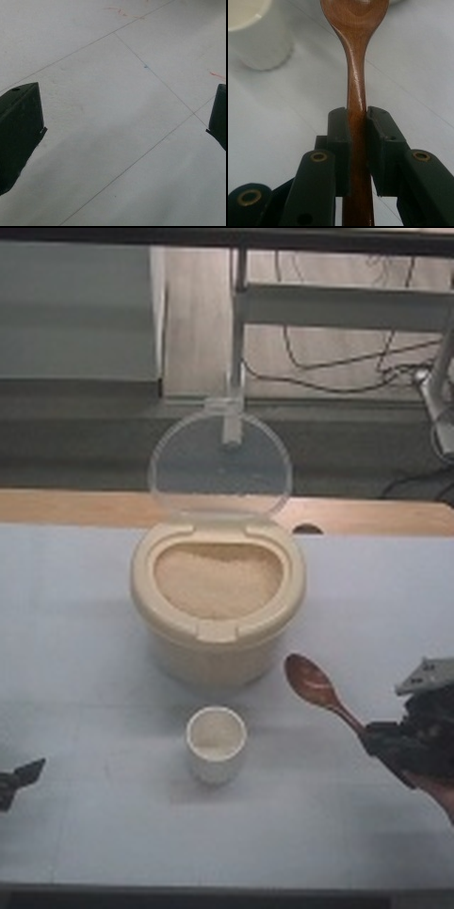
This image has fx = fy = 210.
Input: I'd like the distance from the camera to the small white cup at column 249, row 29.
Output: 16.9 cm.
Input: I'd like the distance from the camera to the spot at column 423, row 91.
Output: 20.3 cm.
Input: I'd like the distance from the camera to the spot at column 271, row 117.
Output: 21.1 cm.
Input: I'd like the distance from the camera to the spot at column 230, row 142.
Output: 20.6 cm.
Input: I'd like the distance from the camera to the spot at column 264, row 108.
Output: 21.5 cm.
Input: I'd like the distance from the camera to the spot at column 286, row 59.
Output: 23.2 cm.
